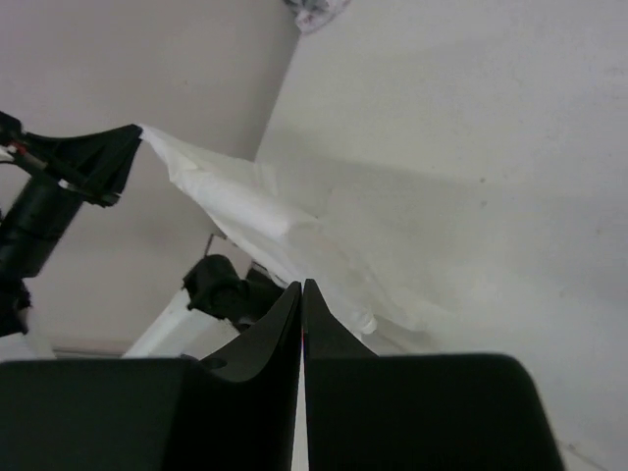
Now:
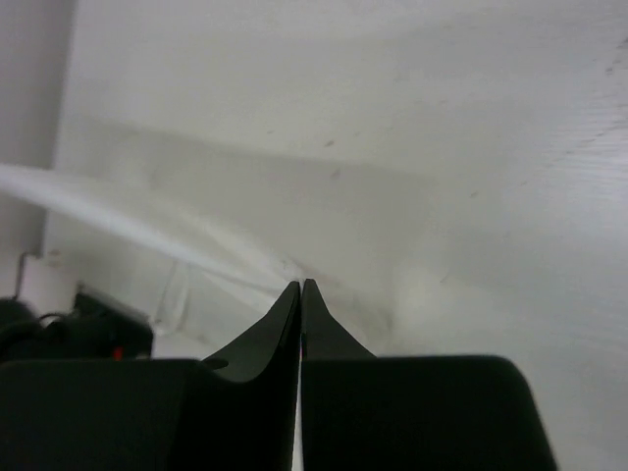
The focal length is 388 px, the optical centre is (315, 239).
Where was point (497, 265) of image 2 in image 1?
[600, 291]
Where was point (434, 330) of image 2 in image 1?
[537, 335]
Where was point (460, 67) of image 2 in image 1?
[590, 136]
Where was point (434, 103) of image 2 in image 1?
[563, 162]
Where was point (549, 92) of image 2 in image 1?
out of view
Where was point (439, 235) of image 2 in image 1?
[552, 263]
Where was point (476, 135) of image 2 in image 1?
[596, 190]
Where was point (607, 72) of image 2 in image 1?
out of view
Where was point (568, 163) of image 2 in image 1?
out of view
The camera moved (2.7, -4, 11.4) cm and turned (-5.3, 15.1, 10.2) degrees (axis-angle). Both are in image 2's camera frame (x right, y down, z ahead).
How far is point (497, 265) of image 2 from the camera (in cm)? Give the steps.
Same point in image 1: (600, 291)
Lens distortion: small
Without the rotation = (600, 291) rotated by (5.3, -15.1, -10.2) degrees = (466, 214)
Parallax in y = 214 - 265 = -51 px
Pixels from centre = 214 - 239 = -25 px
Depth = (focal length * move down - pixels from centre * move ahead) / parallax = (388 * (-4) - (-25) * 11.4) / (-51) = (-1552 - (-285)) / (-51) = -1267 / (-51) = 24.8 cm
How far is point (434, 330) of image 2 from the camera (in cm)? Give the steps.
Same point in image 1: (537, 335)
Lens distortion: small
Without the rotation = (537, 335) rotated by (5.3, -15.1, -10.2) degrees = (424, 262)
Parallax in y = 262 - 330 = -68 px
Pixels from centre = 262 - 239 = 23 px
Depth = (focal length * move down - pixels from centre * move ahead) / parallax = (388 * (-4) - 23 * 11.4) / (-68) = (-1552 - 262.2) / (-68) = -1814.2 / (-68) = 26.7 cm
